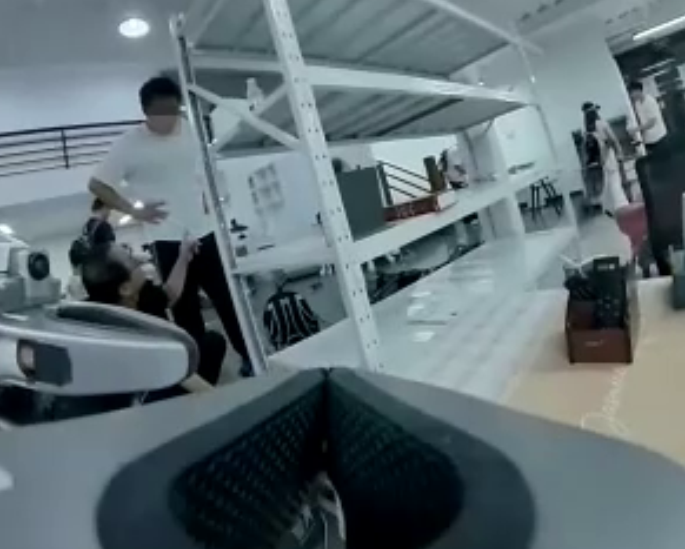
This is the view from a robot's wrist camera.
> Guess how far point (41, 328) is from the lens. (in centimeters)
Approximately 14.7 centimeters
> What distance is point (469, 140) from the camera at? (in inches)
Approximately 92.9 inches
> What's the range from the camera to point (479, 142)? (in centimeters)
Approximately 232.1 centimeters
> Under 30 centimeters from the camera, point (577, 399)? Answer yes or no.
No
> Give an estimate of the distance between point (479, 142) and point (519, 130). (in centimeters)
Approximately 329.6 centimeters
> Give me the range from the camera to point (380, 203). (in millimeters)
Approximately 883 millimeters
